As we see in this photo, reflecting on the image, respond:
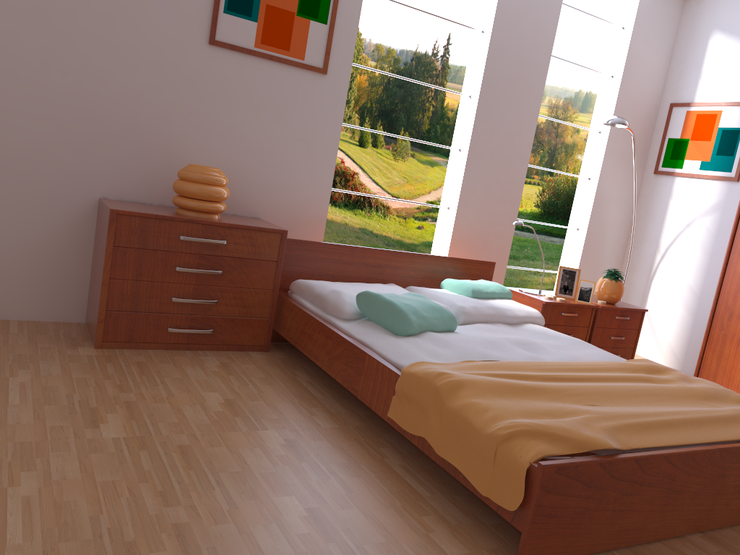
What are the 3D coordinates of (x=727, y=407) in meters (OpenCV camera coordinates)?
(1.36, 0.49, 2.43)

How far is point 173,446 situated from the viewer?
2.03 metres

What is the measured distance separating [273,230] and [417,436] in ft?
4.47

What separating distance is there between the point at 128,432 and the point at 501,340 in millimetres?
1631

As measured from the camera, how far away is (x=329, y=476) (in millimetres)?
2016

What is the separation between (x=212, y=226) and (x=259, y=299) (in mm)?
429

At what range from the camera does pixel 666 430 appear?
2051mm

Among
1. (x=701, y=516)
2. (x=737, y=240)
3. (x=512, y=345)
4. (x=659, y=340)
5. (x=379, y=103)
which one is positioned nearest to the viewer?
(x=701, y=516)

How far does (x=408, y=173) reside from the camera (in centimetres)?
617

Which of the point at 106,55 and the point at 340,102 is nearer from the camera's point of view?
the point at 106,55

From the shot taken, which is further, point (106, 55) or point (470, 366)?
point (106, 55)

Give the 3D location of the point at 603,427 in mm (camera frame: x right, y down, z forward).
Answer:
(700, 449, 1918)

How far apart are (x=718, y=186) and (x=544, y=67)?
143cm

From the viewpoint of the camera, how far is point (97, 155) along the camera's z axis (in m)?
3.02

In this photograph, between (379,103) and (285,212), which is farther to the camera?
(379,103)

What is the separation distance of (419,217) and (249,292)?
3430 mm

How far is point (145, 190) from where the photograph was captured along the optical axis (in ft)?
10.3

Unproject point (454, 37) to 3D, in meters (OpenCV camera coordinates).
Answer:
(0.80, -2.26, 6.04)

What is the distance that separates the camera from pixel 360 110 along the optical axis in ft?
19.3

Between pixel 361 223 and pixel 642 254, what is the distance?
2514mm

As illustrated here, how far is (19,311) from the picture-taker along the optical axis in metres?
3.00

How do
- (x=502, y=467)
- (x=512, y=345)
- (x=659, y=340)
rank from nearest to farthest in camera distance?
(x=502, y=467) < (x=512, y=345) < (x=659, y=340)

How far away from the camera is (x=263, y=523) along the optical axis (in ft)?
5.55
